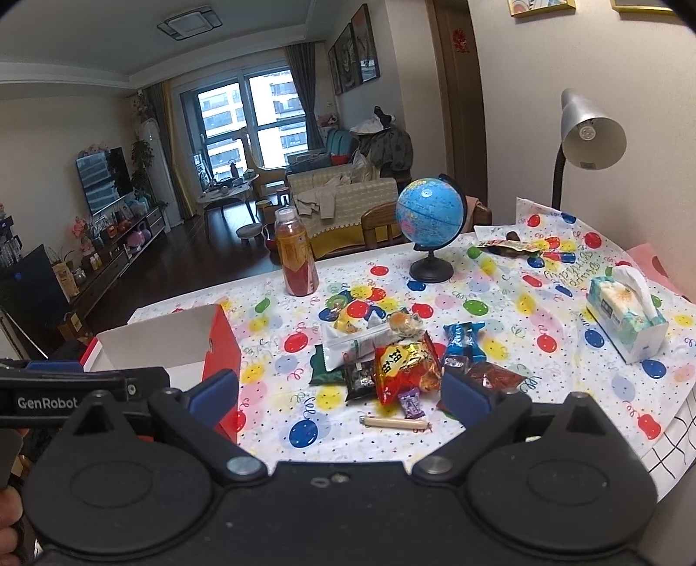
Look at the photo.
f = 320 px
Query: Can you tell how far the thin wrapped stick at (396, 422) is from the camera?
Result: approx. 37.9cm
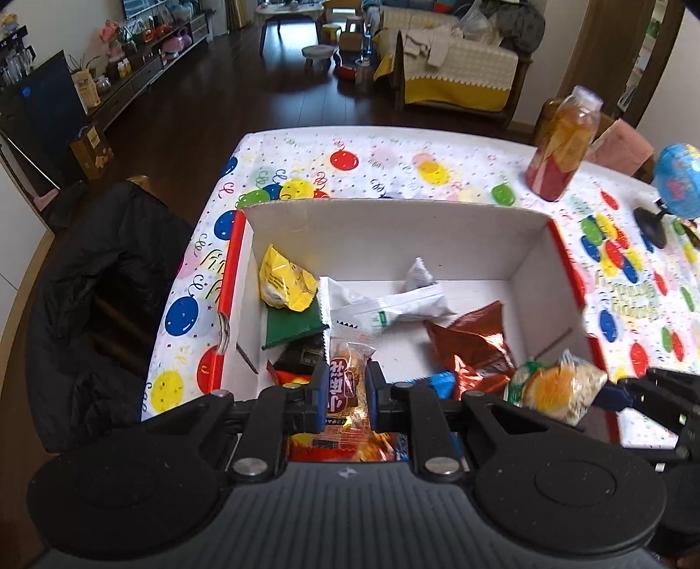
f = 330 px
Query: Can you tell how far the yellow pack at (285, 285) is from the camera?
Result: approx. 27.0cm
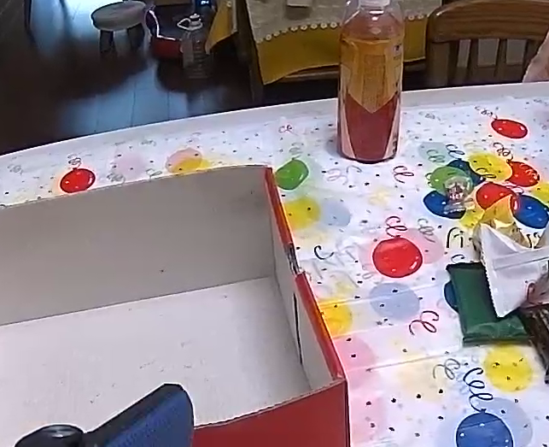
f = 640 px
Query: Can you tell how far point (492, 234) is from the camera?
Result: approx. 47.7cm
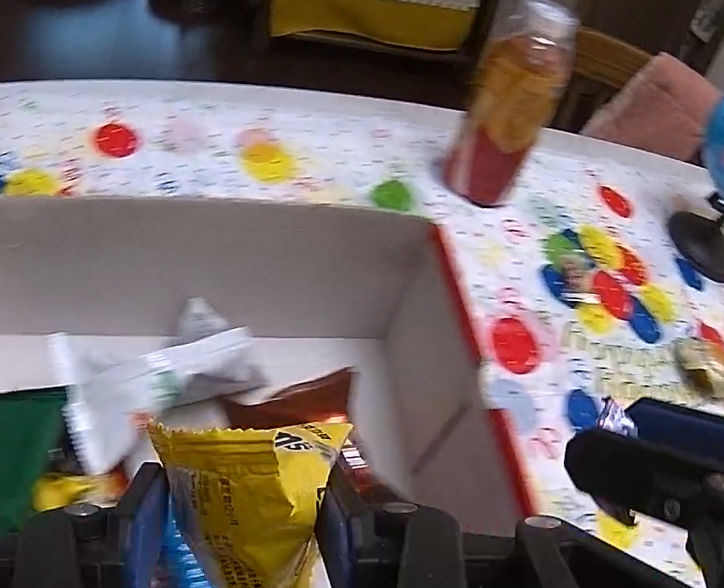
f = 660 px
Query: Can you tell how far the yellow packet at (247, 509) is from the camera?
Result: approx. 12.0cm
